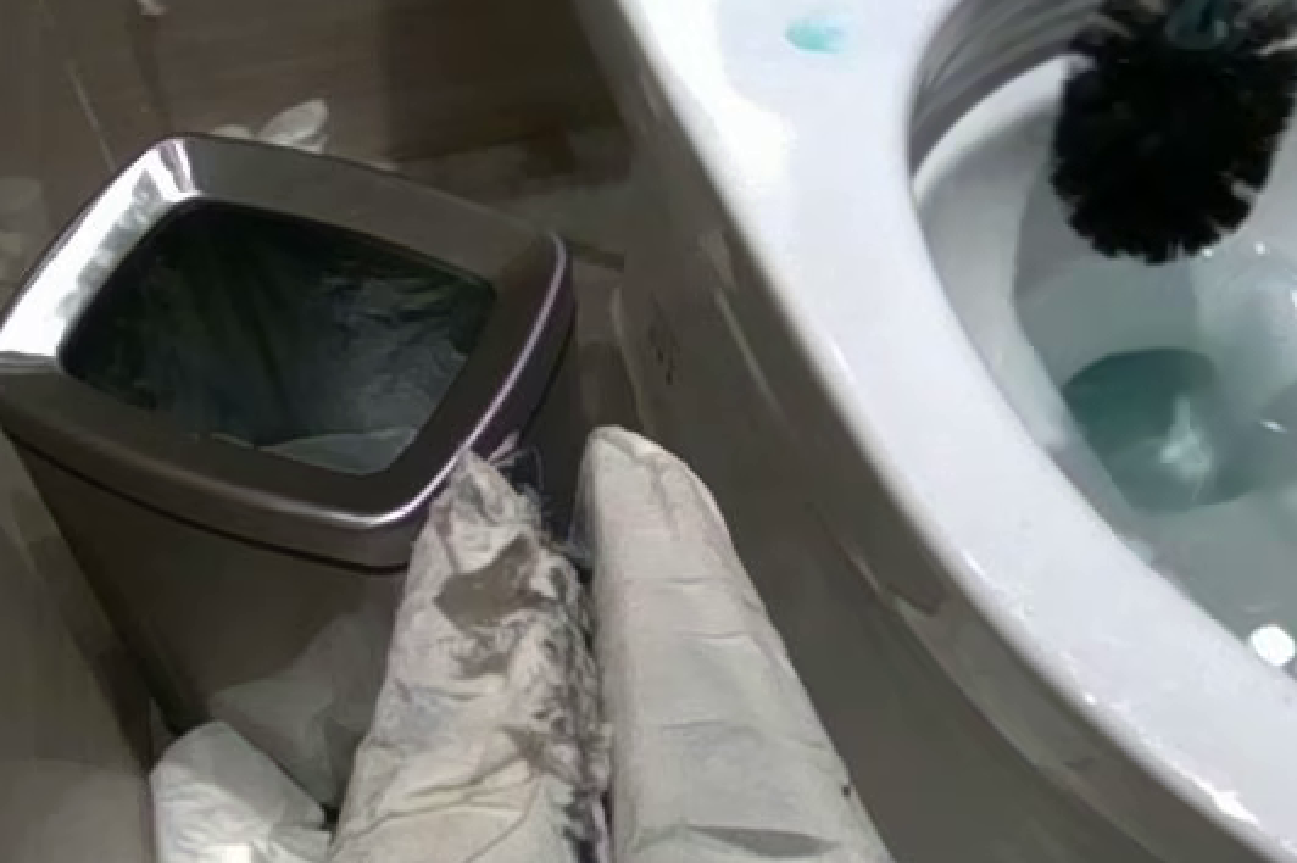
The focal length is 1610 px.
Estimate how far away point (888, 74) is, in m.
0.51
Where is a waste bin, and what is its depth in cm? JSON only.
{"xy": [284, 332], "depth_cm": 75.2}
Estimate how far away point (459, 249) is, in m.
0.68
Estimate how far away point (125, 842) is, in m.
0.75
